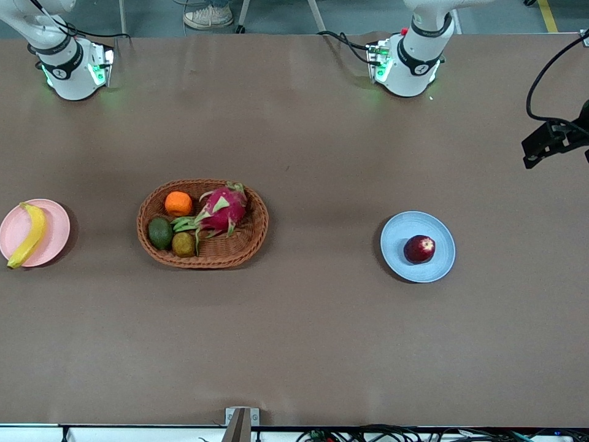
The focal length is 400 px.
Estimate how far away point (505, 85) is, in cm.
129.1
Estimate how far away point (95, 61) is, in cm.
129.5
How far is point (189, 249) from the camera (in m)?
1.058
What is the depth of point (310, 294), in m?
1.061
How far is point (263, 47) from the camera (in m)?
1.343
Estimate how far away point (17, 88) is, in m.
1.315
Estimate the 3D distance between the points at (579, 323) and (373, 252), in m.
0.530
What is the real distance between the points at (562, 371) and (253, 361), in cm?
75.0
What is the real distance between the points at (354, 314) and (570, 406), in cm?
53.1
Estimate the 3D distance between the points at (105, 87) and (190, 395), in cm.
96.3
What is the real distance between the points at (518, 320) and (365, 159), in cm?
57.6
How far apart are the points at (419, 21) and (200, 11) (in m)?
1.672
